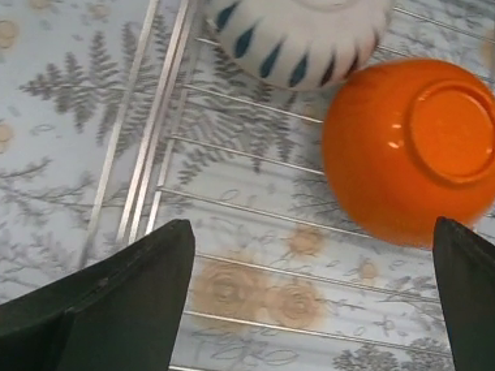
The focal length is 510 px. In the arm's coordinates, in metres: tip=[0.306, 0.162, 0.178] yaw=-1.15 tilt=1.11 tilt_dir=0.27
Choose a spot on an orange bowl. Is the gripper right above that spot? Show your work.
Orange bowl: pixel (416, 133)
Going straight down, the gripper lands at: (235, 253)
Gap right in the image: about 0.077 m
Gap up in the image: about 0.057 m
Image right, in the arm's axes = (cos(yaw), sin(yaw)) = (cos(-1.15), sin(-1.15)) = (0.408, -0.913)
Image up, in the arm's axes = (-sin(yaw), cos(yaw)) = (0.913, 0.408)
Move = gap right * image right + gap up * image up = 0.077 * (0.408, -0.913) + 0.057 * (0.913, 0.408) = (0.083, -0.047) m
New position = tip + move = (0.306, 0.162) + (0.083, -0.047) = (0.389, 0.115) m
Length of the move = sqrt(0.083^2 + (-0.047)^2) = 0.095 m
Lined up (within 0.02 m)? 0.095 >= 0.02, so no
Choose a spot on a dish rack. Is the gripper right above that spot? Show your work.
Dish rack: pixel (311, 363)
Going straight down, the gripper lands at: (235, 253)
Gap right in the image: about 0.048 m
Gap up in the image: about -0.064 m
Image right, in the arm's axes = (cos(yaw), sin(yaw)) = (cos(-1.15), sin(-1.15)) = (0.408, -0.913)
Image up, in the arm's axes = (-sin(yaw), cos(yaw)) = (0.913, 0.408)
Move = gap right * image right + gap up * image up = 0.048 * (0.408, -0.913) + (-0.064) * (0.913, 0.408) = (-0.039, -0.070) m
New position = tip + move = (0.306, 0.162) + (-0.039, -0.070) = (0.267, 0.092) m
Length of the move = sqrt((-0.039)^2 + (-0.070)^2) = 0.080 m
Lined up (within 0.02 m)? 0.080 >= 0.02, so no
